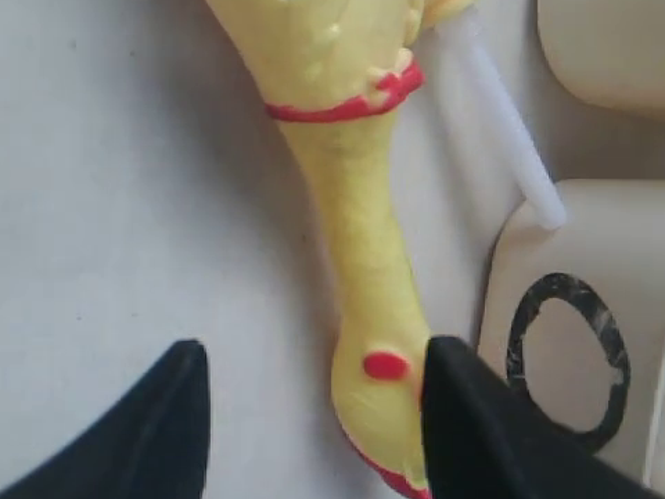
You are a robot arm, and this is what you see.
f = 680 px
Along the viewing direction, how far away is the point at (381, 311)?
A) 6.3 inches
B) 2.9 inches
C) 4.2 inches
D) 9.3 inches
D)
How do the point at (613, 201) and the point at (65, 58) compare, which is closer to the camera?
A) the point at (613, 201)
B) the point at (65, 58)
B)
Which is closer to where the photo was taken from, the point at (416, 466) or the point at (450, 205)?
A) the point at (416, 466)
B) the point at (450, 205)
A)
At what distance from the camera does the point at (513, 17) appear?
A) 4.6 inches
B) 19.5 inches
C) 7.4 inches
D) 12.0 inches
D)
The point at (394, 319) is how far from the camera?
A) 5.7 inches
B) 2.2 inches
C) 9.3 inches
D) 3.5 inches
C)
